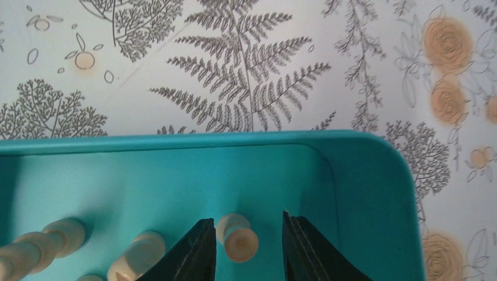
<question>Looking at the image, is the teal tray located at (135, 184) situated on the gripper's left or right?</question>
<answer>left</answer>
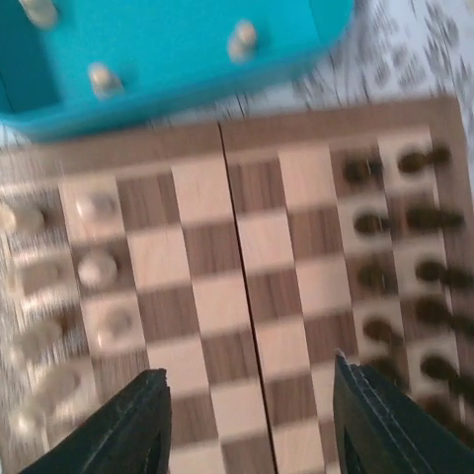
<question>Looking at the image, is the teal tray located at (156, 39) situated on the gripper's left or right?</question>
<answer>left</answer>
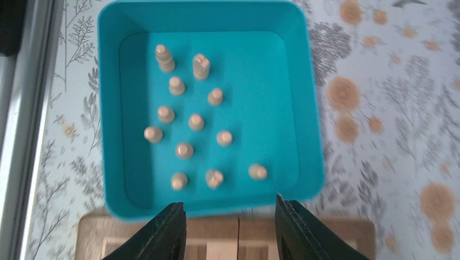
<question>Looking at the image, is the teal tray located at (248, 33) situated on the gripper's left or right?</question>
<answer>right</answer>
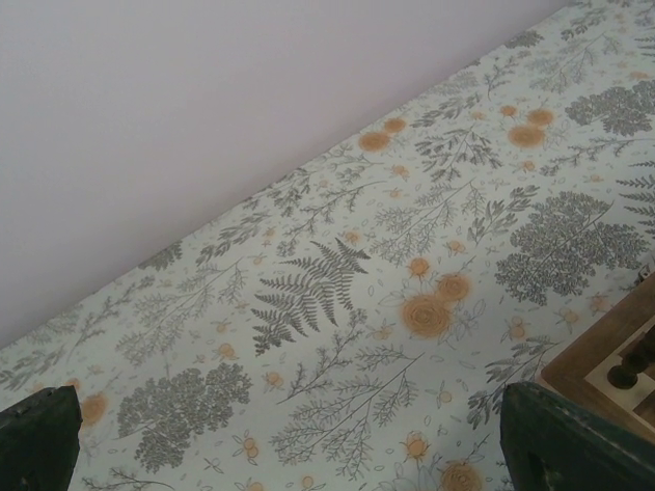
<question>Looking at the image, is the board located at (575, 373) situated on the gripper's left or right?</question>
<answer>right</answer>
